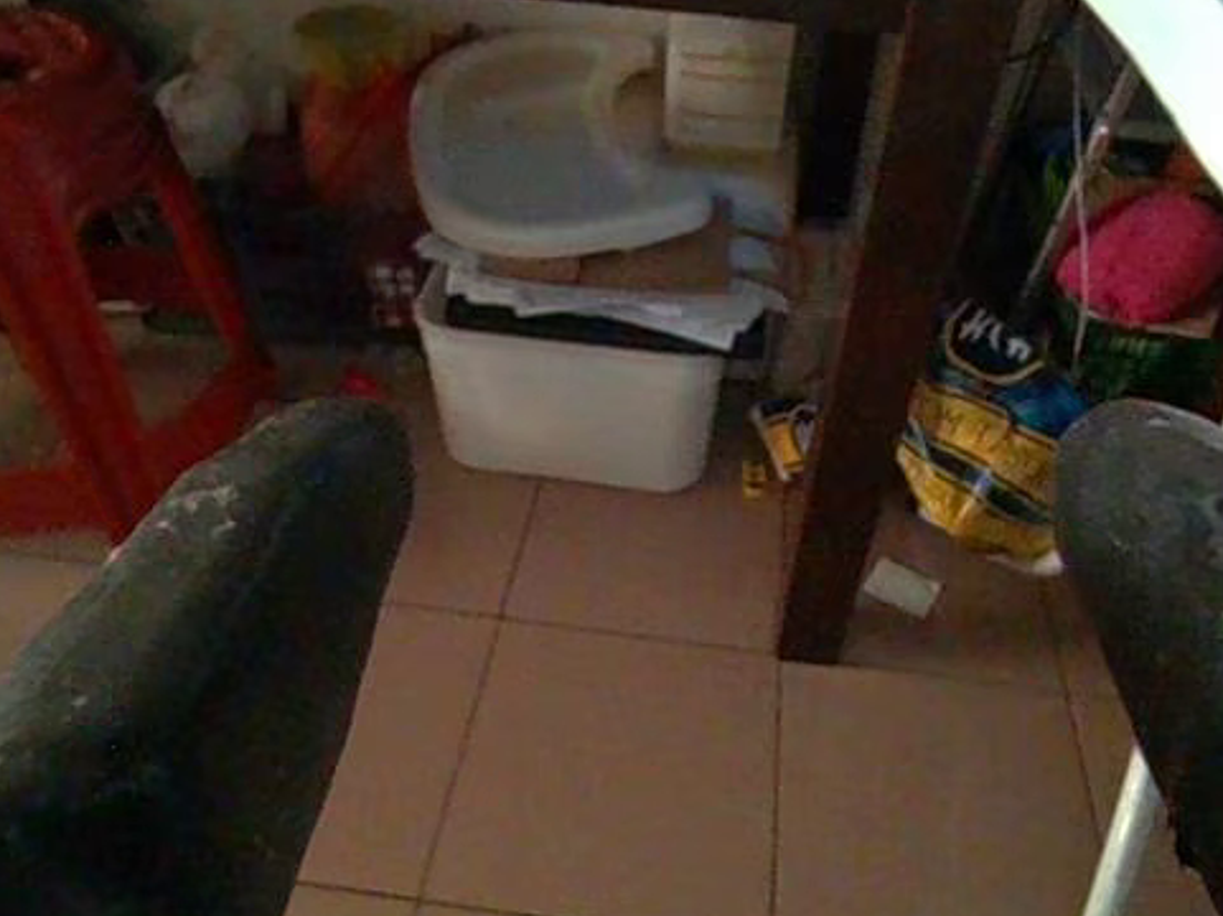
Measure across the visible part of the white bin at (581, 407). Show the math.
Real span ≈ 29.3 cm
Endpoints: (429, 359), (708, 447)
Span in the image = √((708 − 429)² + (447 − 359)²) = 293 px
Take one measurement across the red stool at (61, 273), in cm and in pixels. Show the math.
Real span ≈ 44.6 cm
Endpoints: (61, 19), (61, 527)
Span in the image = 527 − 19 = 508 px
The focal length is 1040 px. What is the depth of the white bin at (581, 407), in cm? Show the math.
Distance from the camera = focal length × real span / span in the image = 1040 × 29.3 / 293 = 104.0 cm
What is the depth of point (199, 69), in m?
1.089
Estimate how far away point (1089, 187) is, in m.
1.001
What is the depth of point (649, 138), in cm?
111.5
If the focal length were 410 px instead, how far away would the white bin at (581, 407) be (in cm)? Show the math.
Distance from the camera = focal length × real span / span in the image = 410 × 29.3 / 293 = 41.0 cm
